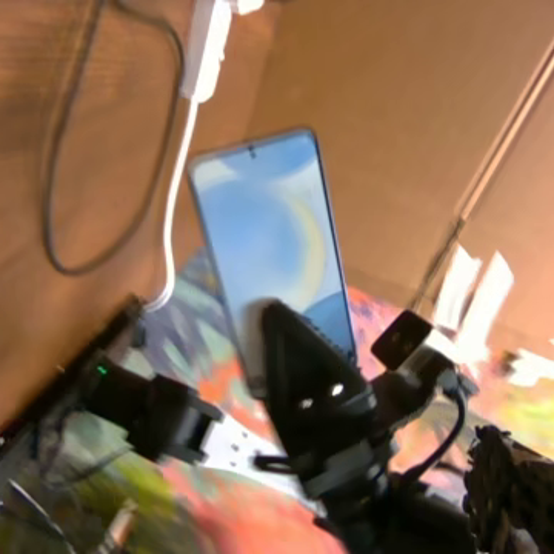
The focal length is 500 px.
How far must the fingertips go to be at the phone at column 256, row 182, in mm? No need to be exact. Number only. 213
